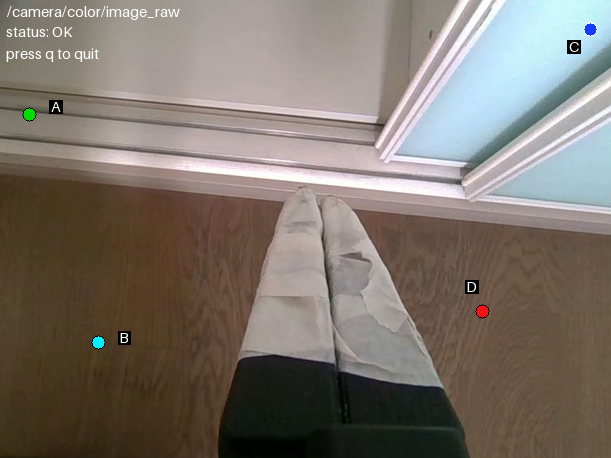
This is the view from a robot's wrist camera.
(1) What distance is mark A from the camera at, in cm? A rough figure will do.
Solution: 56cm.
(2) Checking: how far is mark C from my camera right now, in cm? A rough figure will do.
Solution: 32cm.
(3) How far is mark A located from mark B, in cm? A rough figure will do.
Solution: 31cm.
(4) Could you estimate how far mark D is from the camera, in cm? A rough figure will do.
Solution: 63cm.
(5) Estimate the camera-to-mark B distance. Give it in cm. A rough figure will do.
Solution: 58cm.
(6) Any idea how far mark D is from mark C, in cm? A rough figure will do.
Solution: 40cm.
